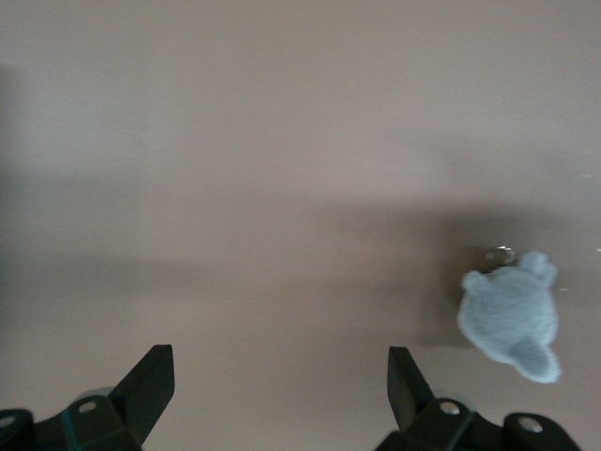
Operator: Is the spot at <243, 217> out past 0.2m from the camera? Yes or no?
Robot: Yes
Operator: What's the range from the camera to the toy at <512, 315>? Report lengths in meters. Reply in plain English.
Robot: It's roughly 0.320m from the lens.
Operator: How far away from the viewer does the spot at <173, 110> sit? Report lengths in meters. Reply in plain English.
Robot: 0.324m, roughly.
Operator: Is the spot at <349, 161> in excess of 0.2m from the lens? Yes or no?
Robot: Yes
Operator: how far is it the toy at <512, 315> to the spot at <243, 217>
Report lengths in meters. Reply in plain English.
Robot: They're about 0.258m apart.
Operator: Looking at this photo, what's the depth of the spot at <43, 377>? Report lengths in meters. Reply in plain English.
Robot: Its depth is about 0.348m.
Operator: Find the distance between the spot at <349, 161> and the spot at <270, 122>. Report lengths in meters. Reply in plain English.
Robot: Roughly 0.082m.
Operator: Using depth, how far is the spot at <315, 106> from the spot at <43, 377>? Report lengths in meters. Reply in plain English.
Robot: Somewhere around 0.367m.
